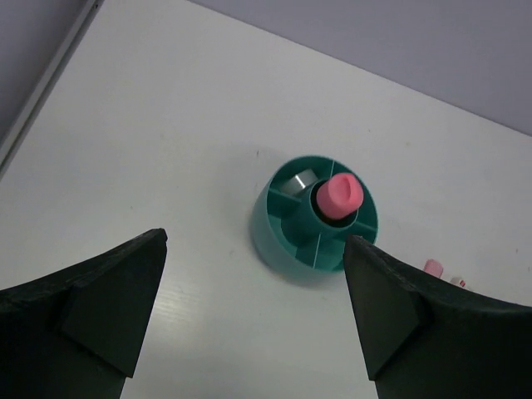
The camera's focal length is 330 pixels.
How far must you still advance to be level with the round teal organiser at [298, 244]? 5.7 inches
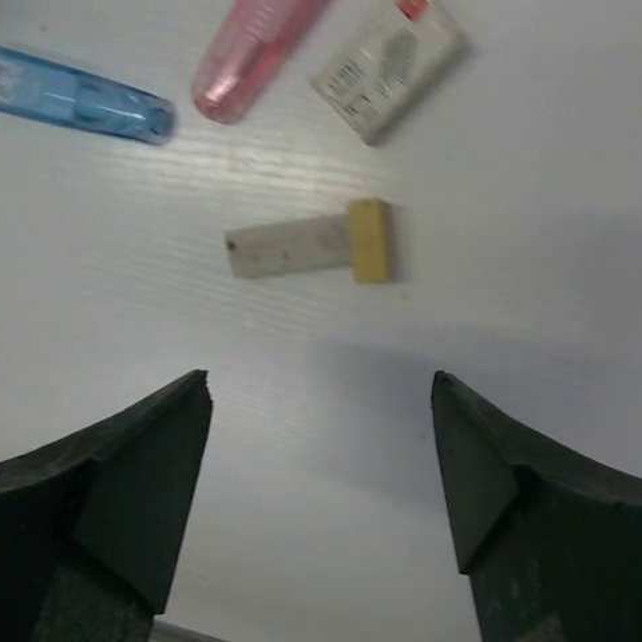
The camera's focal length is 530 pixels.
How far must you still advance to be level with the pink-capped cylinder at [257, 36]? 5.3 inches
